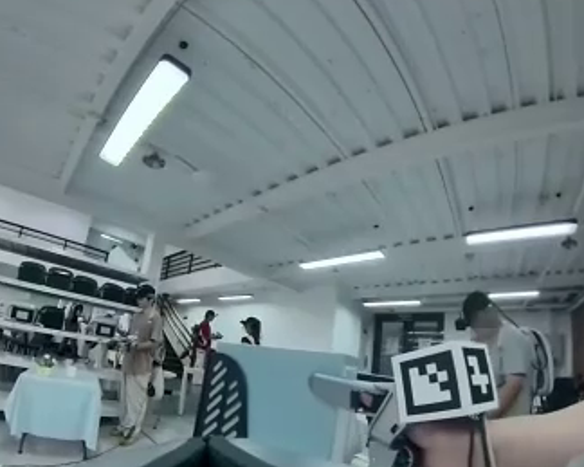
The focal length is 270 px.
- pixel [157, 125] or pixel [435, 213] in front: pixel [157, 125]
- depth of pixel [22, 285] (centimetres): 173
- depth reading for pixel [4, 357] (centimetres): 139
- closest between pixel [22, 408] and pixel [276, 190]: pixel [22, 408]
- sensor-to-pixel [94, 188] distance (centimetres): 291
